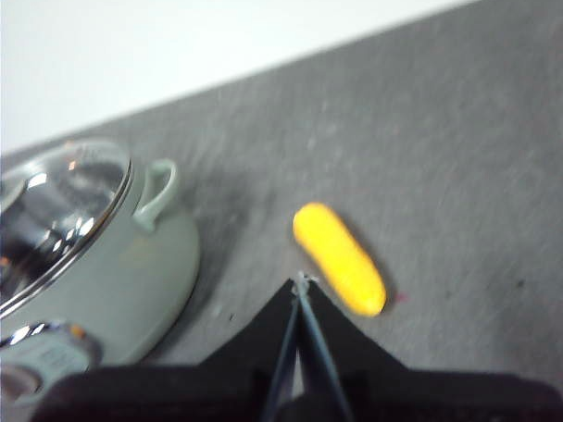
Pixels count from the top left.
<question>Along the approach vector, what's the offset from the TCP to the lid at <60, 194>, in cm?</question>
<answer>31.4 centimeters</answer>
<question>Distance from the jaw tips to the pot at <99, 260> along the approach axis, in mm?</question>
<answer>187 millimeters</answer>
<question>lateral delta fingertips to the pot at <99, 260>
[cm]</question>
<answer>16.0 centimeters to the left</answer>
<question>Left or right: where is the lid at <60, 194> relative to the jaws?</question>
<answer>Left</answer>
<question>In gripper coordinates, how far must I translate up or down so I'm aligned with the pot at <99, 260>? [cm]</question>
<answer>8.5 centimeters down</answer>
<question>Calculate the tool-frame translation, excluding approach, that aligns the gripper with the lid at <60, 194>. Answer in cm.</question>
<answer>25.6 centimeters to the left, 7.5 centimeters down</answer>
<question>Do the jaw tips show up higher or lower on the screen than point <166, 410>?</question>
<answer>Higher</answer>
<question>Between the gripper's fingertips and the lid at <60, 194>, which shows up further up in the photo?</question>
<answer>The lid at <60, 194></answer>
